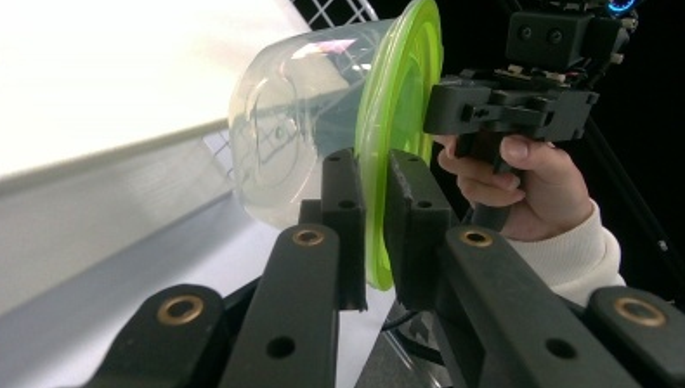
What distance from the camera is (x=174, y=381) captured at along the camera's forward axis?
0.047m

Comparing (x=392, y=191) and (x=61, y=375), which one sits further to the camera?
(x=61, y=375)

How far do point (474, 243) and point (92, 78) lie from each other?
1.408 feet

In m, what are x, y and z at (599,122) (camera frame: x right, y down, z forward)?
(0.721, -0.202, 1.041)

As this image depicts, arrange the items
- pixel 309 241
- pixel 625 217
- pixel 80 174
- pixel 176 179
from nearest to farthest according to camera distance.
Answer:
pixel 309 241, pixel 80 174, pixel 176 179, pixel 625 217

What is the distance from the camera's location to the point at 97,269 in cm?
30.6

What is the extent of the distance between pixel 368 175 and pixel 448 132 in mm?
89

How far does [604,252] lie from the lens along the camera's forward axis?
0.279 metres

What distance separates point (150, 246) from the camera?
348 mm

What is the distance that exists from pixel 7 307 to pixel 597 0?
41.7 centimetres

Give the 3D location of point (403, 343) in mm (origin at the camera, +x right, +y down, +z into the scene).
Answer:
(260, 643, 1613)

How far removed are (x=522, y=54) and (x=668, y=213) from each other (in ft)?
3.861

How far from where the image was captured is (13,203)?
0.280 m

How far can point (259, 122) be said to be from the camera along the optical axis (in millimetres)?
164

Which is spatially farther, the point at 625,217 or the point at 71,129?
the point at 625,217

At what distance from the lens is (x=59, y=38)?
14.40 inches

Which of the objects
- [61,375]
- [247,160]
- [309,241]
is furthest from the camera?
[61,375]

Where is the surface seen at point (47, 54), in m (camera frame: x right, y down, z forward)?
(-0.278, -0.132, 0.353)

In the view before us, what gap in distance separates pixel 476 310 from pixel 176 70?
0.489m

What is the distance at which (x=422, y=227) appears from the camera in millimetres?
83

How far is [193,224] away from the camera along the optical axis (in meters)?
0.393

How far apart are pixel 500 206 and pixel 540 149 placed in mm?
60

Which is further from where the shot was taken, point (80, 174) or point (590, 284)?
point (80, 174)
